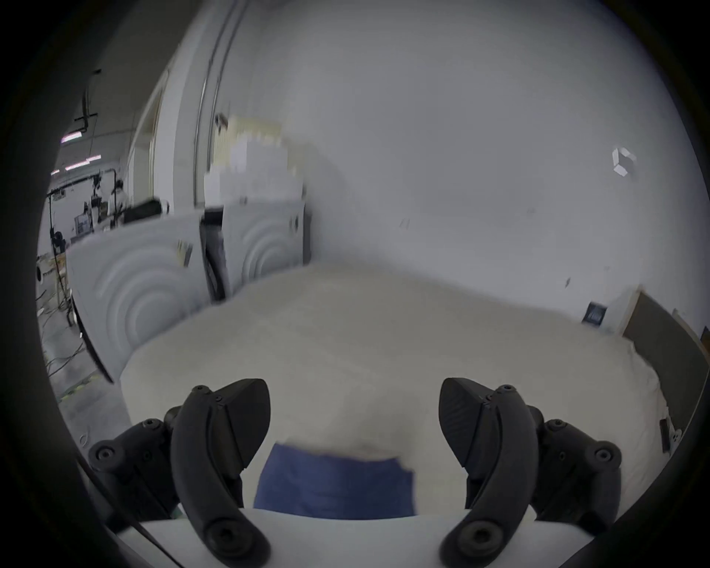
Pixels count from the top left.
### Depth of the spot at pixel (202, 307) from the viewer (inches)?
29.3 inches

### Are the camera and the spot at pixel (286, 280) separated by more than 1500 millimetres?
no

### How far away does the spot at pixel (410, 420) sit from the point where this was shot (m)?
0.376 metres

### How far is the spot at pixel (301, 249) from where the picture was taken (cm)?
129.9 centimetres

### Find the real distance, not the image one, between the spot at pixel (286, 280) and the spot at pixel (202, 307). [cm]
42.8 centimetres

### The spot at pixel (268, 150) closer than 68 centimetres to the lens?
no

